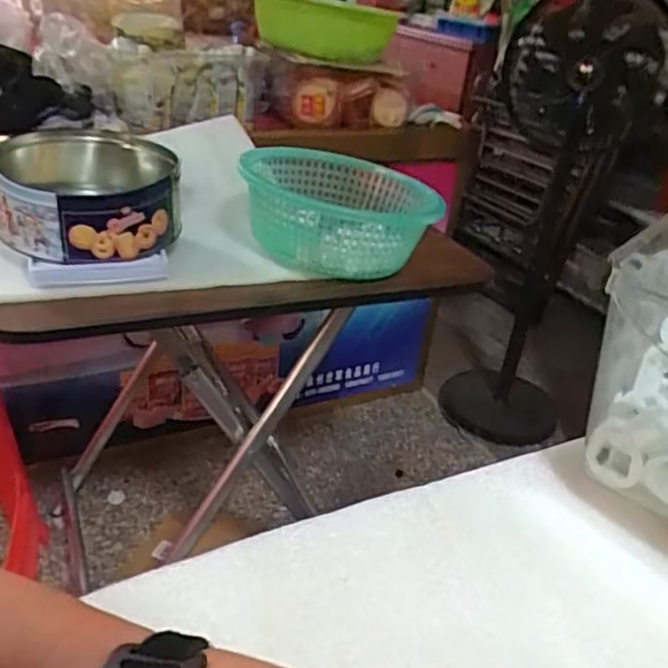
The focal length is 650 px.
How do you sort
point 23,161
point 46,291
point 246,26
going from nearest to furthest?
1. point 46,291
2. point 23,161
3. point 246,26

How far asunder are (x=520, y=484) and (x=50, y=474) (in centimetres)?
123.5

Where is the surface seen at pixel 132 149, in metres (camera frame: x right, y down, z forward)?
(-0.243, -0.223, 0.792)

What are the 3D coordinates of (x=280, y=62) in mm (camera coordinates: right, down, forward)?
(-107, -543, 1309)

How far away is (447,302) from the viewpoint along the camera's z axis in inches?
72.98

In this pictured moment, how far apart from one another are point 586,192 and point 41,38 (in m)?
1.503

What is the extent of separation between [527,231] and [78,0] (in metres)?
1.527

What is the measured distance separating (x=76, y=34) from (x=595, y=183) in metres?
1.441

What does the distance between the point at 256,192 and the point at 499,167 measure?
1.623 m

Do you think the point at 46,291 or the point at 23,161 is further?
the point at 23,161

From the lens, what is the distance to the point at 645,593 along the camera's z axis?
1.196ft

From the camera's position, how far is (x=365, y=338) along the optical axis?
1605mm

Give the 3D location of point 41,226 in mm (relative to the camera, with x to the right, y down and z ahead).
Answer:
(-280, -102, 625)

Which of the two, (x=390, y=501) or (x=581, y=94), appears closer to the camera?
(x=390, y=501)

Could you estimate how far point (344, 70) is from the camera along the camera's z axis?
1.340 metres

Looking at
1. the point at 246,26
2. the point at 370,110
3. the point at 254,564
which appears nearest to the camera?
the point at 254,564

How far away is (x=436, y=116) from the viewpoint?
149.8 centimetres

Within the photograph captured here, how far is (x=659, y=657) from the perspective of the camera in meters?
0.334

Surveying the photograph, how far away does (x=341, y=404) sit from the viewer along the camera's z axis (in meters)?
1.708

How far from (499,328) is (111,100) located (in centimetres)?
120.6

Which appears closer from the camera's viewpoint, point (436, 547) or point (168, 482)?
point (436, 547)

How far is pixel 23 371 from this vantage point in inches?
49.85

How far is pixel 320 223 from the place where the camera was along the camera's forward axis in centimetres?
69.2
